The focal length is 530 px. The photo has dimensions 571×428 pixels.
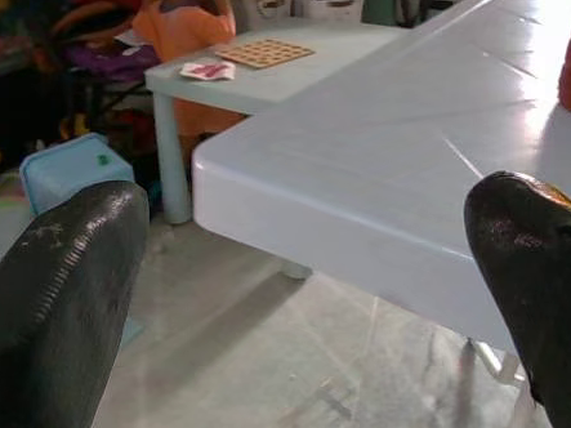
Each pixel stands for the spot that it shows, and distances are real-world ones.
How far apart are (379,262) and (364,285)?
16 millimetres

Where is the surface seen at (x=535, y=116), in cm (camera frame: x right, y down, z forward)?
(15.9, -6.2, 33.2)

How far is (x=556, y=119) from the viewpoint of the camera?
1.075 feet

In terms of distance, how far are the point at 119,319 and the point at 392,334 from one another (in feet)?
3.644

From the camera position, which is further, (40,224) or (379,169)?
(379,169)

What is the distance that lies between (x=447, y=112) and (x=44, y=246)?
0.310 metres

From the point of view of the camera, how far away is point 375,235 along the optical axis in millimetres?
228

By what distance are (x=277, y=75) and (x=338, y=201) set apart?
39.75 inches

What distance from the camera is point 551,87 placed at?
381 millimetres

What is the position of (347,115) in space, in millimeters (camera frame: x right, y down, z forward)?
(39, -63, 334)

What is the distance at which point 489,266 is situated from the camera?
9.4cm

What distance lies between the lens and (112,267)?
0.266ft

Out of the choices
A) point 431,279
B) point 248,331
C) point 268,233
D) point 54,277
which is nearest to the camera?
point 54,277

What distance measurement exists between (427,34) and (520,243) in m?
0.487

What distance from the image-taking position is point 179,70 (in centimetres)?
126.0

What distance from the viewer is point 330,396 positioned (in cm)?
102.0

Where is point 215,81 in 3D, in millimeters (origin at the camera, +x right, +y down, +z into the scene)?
(-158, -299, 1177)

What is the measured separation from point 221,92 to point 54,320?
110.6cm

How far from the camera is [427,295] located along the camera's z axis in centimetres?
22.0

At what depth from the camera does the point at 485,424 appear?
0.964 metres

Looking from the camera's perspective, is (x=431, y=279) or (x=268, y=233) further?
(x=268, y=233)

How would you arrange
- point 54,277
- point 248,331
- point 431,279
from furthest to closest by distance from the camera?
point 248,331 → point 431,279 → point 54,277

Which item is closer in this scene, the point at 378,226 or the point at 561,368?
the point at 561,368
